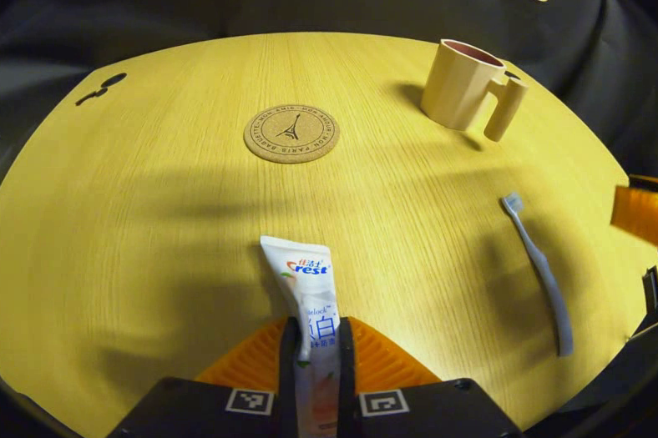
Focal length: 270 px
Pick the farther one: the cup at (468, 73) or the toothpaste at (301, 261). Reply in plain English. From the camera's viewpoint, the farther of the cup at (468, 73) and the toothpaste at (301, 261) is the cup.
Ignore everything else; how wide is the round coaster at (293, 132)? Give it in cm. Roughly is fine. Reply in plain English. The real width of the round coaster at (293, 132) is roughly 9 cm.
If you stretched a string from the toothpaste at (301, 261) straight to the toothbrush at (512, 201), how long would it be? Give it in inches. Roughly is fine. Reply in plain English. distance from the toothpaste at (301, 261) to the toothbrush at (512, 201) is roughly 8 in
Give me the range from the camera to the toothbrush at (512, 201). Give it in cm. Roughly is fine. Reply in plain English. The estimated depth of the toothbrush at (512, 201) from the camera is 21 cm.
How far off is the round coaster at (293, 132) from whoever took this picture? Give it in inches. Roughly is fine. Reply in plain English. Along the camera's viewing axis, the round coaster at (293, 132) is 10 in out.
